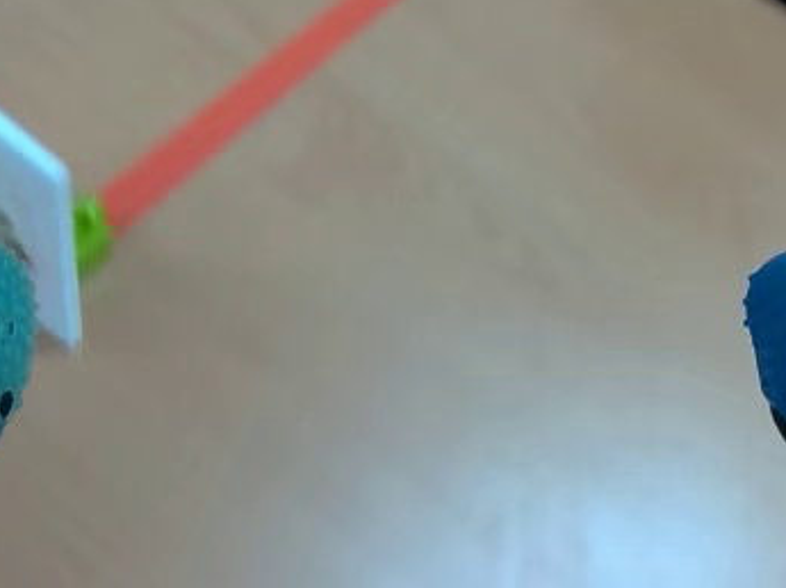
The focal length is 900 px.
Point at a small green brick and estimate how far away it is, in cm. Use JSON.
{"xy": [92, 229], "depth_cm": 33.4}
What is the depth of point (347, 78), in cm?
42.6
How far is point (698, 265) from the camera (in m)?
0.429
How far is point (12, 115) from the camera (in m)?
0.362
